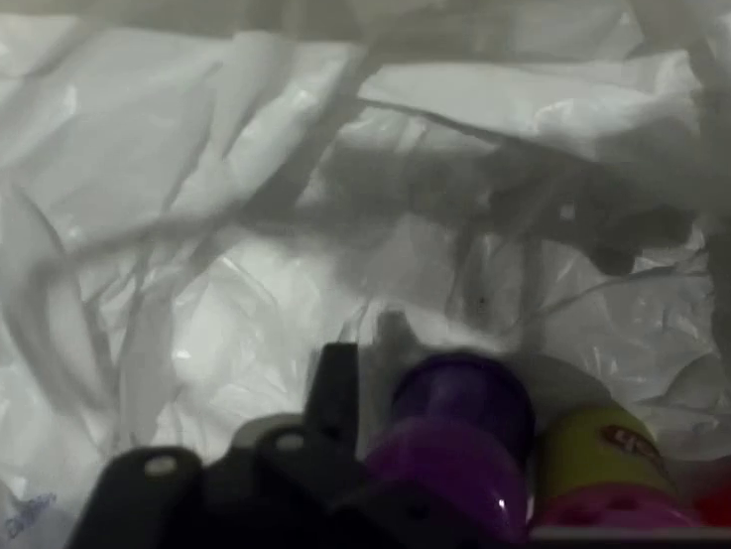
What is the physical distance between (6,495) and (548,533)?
17.4 cm

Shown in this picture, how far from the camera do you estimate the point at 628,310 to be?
207mm

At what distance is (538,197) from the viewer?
0.654ft

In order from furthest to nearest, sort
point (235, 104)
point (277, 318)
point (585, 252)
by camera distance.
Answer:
point (277, 318) → point (585, 252) → point (235, 104)

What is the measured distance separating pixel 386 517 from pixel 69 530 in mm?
180

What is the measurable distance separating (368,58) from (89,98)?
6.6cm

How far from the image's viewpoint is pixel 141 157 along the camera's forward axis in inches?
7.04

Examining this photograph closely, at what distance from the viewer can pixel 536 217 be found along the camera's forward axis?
0.202m

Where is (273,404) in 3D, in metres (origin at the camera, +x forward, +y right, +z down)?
(0.238, -0.030, 0.042)

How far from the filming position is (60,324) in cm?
19.5

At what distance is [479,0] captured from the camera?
173 millimetres

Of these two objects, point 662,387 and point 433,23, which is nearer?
point 433,23

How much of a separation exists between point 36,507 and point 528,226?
167 millimetres

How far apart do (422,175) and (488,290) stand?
0.040 metres

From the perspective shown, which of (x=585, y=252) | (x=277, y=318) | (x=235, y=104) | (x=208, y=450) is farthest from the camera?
(x=208, y=450)

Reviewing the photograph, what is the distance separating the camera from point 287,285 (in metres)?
0.221

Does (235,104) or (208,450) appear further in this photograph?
(208,450)

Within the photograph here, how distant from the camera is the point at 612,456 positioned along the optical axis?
0.625 feet

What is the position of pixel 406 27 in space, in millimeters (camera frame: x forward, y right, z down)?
(172, 10, -59)

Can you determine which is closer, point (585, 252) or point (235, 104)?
point (235, 104)

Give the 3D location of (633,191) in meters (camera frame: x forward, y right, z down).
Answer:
(0.193, 0.073, -0.023)

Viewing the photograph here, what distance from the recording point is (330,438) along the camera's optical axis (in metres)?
0.122

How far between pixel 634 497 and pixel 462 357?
2.62 inches
